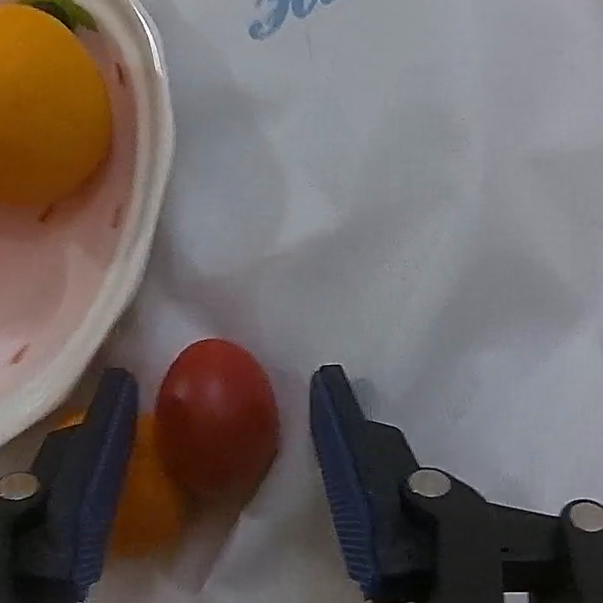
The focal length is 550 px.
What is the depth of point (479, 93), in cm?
11.8
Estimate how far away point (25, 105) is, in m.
0.138
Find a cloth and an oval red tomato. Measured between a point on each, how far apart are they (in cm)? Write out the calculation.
Cloth: pixel (557, 65), depth: about 11.6 cm
Oval red tomato: pixel (218, 416), depth: about 12.0 cm
Offset in the image plane: about 12.2 cm
Depth offset = 12.0 - 11.6 = 0.4 cm
Straight-line distance = sqrt(offset in the image plane^2 + depth offset^2) = sqrt(12.2^2 + 0.4^2) = 12.2 cm
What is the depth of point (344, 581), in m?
0.114
